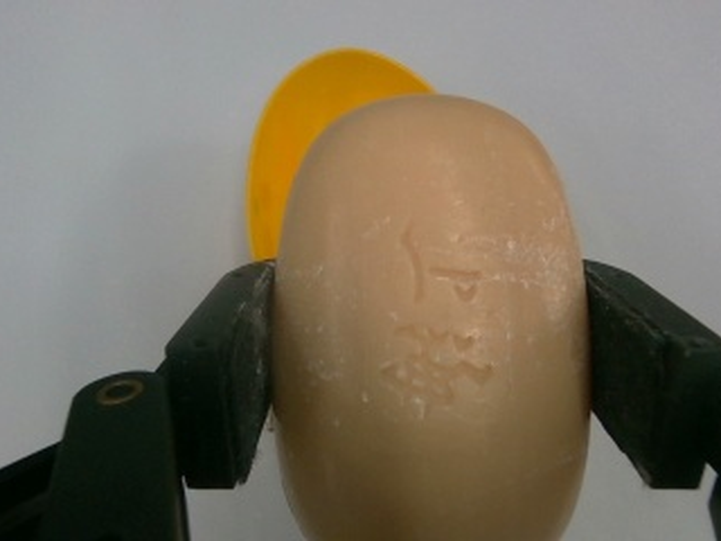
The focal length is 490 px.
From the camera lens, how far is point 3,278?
202 millimetres

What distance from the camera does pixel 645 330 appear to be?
7.0 cm

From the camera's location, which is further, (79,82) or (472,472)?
(79,82)

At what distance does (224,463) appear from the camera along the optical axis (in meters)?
0.07

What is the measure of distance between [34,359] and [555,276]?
19.3 centimetres

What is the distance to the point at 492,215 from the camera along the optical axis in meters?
0.08

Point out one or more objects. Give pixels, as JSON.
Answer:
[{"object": "orange dish", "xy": [303, 125]}]

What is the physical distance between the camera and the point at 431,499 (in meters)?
0.07

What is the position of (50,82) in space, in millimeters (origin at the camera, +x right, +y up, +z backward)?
(-146, 89, -238)

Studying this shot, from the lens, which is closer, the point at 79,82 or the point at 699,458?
the point at 699,458

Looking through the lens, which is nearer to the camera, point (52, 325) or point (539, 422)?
point (539, 422)

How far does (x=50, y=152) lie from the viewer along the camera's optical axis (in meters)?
0.22

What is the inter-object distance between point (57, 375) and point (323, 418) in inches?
6.11

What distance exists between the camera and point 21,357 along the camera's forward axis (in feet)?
0.62

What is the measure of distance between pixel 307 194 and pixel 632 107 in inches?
8.41

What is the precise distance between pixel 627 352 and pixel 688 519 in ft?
0.47

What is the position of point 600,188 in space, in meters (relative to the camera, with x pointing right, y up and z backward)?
(0.108, 0.037, -0.215)

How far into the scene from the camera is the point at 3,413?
18.3cm
